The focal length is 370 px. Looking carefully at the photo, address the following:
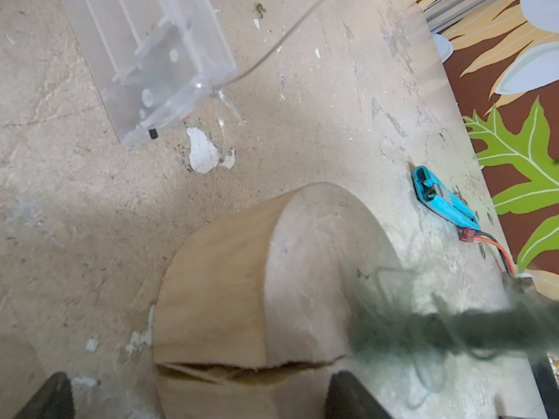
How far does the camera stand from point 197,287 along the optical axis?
0.12 metres

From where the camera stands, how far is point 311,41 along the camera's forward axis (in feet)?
0.95

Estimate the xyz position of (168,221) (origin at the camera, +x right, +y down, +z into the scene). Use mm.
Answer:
(-43, 4, 139)

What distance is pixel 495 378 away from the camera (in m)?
0.39

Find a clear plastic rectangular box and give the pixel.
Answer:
[136,12]

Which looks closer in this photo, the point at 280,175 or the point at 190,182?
the point at 190,182

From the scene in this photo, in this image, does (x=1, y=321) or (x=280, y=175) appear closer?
(x=1, y=321)

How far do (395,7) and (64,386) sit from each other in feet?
1.87

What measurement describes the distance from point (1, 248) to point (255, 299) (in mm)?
71

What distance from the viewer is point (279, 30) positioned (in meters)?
0.25

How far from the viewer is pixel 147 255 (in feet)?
0.42

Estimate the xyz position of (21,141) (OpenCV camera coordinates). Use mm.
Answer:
(-80, -20, 101)

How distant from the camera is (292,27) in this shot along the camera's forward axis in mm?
262

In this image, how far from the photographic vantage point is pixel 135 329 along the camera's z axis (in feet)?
0.39

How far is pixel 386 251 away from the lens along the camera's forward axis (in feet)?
0.49

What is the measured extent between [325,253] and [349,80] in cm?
23.3

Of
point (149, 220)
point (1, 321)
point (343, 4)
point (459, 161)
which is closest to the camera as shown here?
point (1, 321)

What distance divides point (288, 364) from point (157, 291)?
0.175 feet
